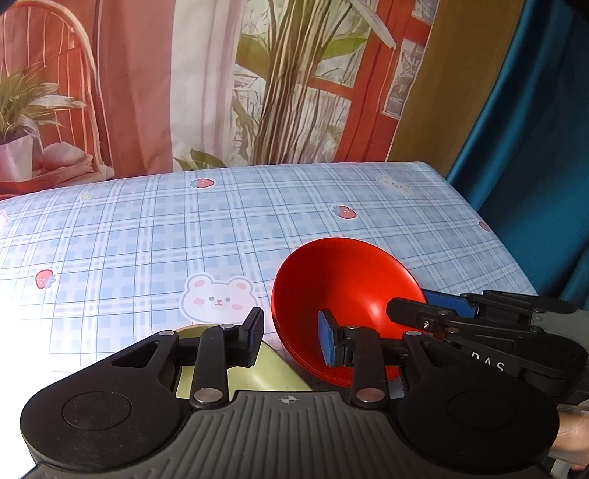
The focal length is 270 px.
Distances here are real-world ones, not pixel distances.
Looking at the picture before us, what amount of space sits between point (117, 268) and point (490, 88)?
712mm

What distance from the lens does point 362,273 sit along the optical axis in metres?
0.23

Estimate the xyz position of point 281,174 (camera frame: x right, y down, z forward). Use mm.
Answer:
(-10, -98, 365)

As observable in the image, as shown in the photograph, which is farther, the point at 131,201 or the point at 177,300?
the point at 131,201

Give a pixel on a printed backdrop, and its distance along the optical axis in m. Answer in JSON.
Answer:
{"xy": [221, 81], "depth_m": 0.331}

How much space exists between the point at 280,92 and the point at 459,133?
16.31 inches

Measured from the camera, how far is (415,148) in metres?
0.49

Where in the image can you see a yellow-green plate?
[272, 376]

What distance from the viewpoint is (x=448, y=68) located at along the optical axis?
0.36 meters

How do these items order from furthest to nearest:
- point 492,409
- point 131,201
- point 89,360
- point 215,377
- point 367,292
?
point 131,201, point 367,292, point 89,360, point 215,377, point 492,409

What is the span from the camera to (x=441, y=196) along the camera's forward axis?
40.8cm

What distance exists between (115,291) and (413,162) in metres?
0.53

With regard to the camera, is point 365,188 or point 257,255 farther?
point 365,188

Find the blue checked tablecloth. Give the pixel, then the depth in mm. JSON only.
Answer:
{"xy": [147, 240], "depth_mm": 247}

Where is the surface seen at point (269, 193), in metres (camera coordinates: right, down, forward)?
(-0.024, -0.063, 0.328)

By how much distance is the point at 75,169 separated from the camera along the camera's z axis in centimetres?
34.9

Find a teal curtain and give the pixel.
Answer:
(534, 129)

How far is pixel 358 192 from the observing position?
1.192 ft

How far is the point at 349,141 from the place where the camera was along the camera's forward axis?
441mm

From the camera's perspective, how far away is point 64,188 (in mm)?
289

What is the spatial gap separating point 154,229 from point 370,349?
0.24 m
